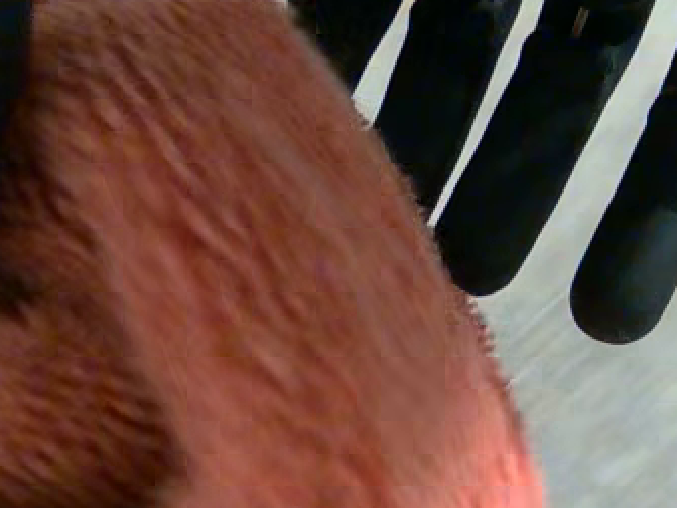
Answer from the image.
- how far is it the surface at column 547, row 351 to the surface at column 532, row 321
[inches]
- 1.0 inches
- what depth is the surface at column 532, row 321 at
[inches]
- 22.5 inches
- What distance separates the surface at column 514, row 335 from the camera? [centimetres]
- 57.1 centimetres
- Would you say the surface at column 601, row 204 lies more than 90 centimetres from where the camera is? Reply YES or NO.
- NO
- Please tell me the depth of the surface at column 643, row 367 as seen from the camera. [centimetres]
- 53.1 centimetres
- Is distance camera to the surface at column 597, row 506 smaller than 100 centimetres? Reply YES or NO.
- YES
